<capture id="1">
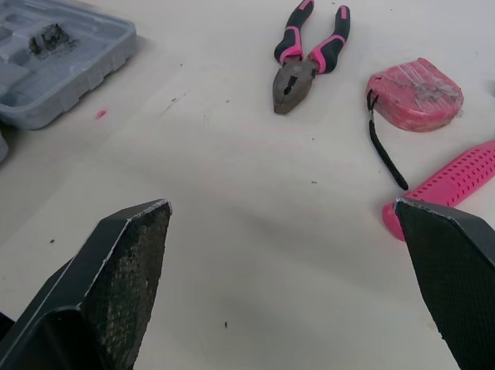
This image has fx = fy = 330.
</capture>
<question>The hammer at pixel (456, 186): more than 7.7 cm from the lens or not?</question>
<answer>Yep</answer>
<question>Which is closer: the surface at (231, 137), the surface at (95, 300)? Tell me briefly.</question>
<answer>The surface at (95, 300) is in front.</answer>
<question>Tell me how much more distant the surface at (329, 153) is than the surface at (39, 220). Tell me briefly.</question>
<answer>Approximately 4 cm.</answer>
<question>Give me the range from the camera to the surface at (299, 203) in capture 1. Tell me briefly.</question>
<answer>19 cm, roughly.</answer>
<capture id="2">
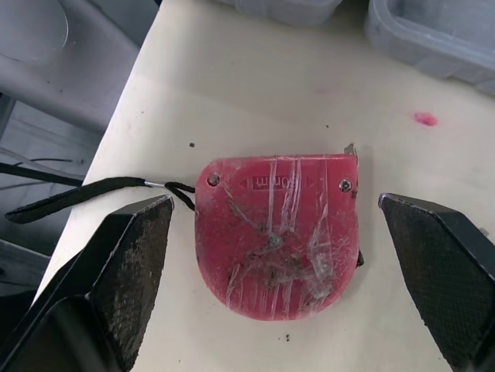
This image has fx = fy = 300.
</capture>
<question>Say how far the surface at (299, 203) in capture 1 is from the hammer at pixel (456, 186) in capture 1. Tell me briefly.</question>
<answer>They're about 9 cm apart.</answer>
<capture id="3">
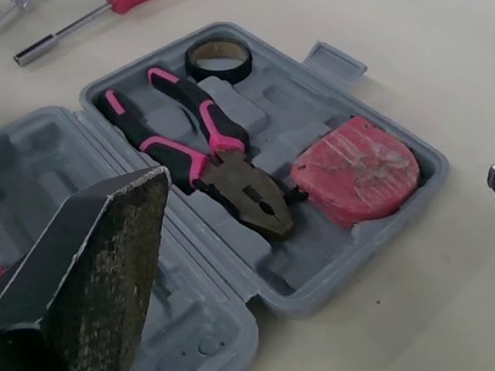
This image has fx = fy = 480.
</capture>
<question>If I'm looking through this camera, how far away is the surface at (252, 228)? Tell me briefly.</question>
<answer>23 cm.</answer>
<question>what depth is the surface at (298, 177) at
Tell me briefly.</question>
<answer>Looks like 24 cm.</answer>
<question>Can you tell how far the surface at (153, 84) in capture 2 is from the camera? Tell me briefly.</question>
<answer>I'd say 12 cm.</answer>
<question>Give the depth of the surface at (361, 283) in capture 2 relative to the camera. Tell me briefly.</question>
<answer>11 cm, roughly.</answer>
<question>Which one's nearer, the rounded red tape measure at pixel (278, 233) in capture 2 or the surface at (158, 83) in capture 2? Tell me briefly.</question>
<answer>The rounded red tape measure at pixel (278, 233) in capture 2 is nearer.</answer>
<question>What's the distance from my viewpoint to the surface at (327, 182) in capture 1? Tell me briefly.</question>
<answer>The camera is 20 cm from the surface at (327, 182) in capture 1.</answer>
